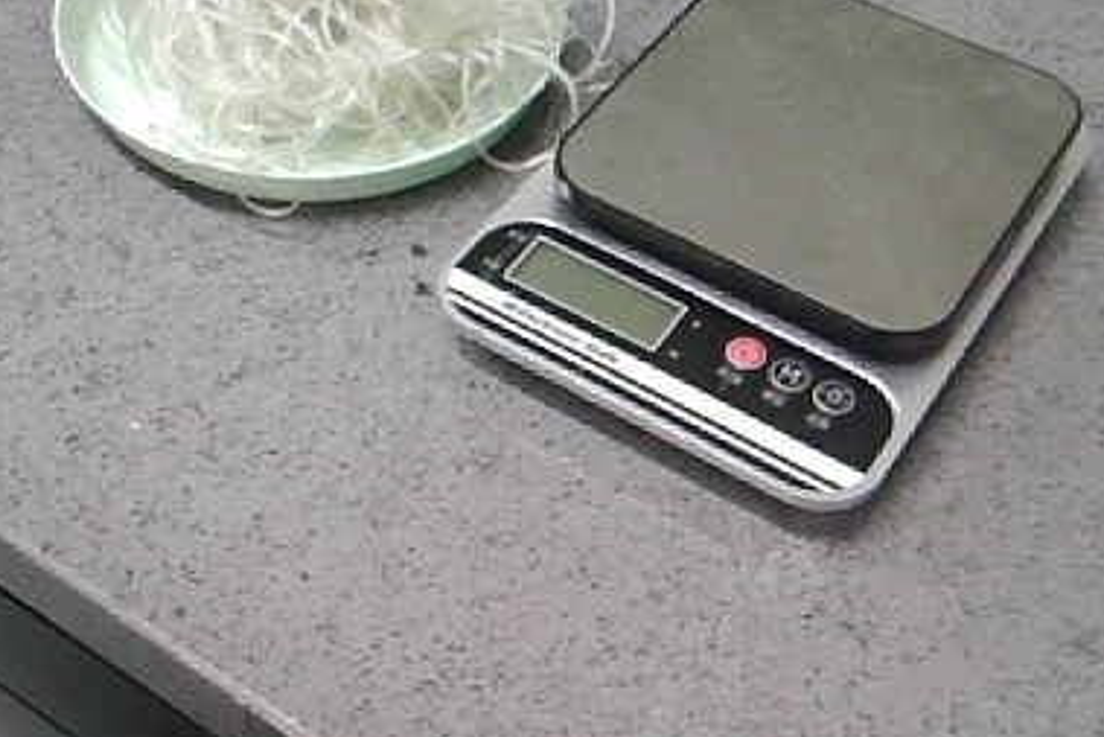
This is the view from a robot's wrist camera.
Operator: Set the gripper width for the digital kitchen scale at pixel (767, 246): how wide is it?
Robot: Around 5.5 inches.
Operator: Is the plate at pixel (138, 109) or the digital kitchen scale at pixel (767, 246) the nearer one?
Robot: The digital kitchen scale.
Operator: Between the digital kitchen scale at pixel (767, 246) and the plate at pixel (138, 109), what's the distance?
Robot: Around 8.8 inches.
